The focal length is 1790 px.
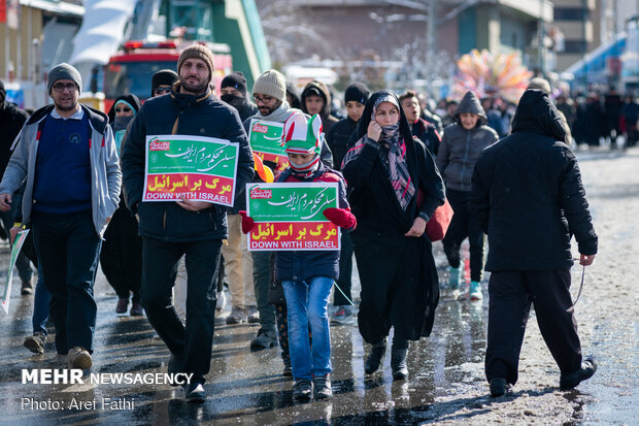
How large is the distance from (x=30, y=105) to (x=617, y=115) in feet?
83.6

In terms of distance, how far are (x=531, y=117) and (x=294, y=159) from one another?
4.75 ft

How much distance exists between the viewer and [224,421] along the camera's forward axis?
32.3 ft

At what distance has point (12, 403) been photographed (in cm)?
1062

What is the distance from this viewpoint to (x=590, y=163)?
49.1 meters

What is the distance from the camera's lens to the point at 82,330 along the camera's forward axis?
11.9m

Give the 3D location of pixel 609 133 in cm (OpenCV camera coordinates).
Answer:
(979, -268, 6027)

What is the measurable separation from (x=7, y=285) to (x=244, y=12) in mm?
44589

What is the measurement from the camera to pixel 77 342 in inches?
467

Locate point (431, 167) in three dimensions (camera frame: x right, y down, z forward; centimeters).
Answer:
(72, -29, 1150)

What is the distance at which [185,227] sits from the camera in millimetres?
10342

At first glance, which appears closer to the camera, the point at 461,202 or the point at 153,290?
the point at 153,290

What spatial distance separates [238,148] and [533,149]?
1753 millimetres

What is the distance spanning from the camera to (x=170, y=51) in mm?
35931

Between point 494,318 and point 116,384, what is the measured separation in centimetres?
246

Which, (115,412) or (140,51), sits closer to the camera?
(115,412)

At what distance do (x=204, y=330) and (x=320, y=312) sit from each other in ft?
2.38

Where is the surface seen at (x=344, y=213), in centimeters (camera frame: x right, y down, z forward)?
(15, 0, 1053)

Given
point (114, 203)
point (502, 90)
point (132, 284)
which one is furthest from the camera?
point (502, 90)

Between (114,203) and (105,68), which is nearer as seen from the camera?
(114,203)

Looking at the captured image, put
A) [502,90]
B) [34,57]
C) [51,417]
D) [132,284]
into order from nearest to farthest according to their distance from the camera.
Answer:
[51,417]
[132,284]
[34,57]
[502,90]

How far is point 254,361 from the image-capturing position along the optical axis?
40.8ft

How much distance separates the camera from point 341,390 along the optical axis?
1097 cm
